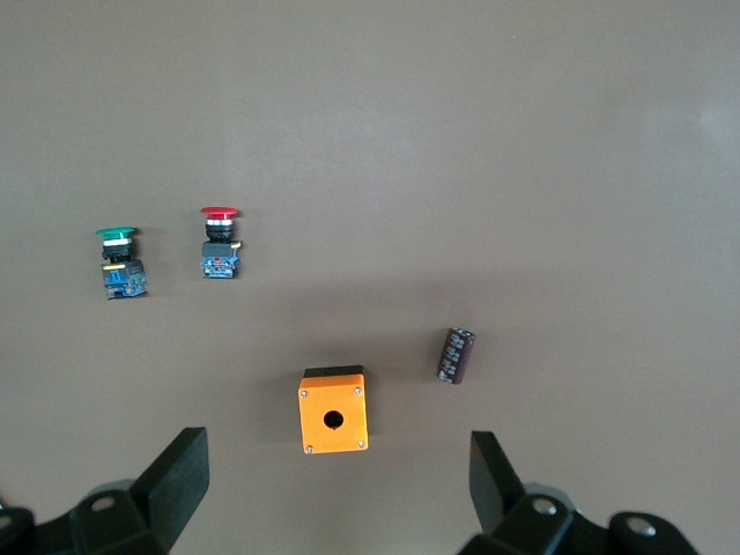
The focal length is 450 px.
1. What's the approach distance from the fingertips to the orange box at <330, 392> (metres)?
0.316 m
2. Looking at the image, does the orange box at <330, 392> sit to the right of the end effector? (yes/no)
No
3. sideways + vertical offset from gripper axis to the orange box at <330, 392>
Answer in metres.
0.033 m left, 0.101 m down
